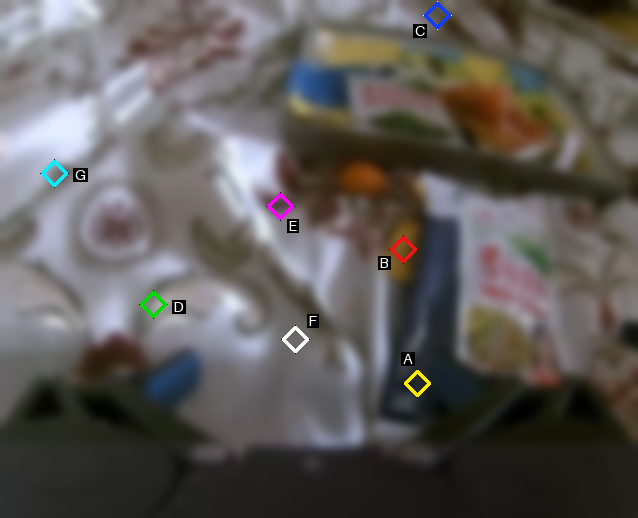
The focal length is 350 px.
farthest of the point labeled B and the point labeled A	The point labeled B.
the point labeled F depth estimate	170mm.
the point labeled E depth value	233mm.
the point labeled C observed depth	410mm.
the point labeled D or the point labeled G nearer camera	The point labeled D.
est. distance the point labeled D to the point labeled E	112mm.
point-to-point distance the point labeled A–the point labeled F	70mm.
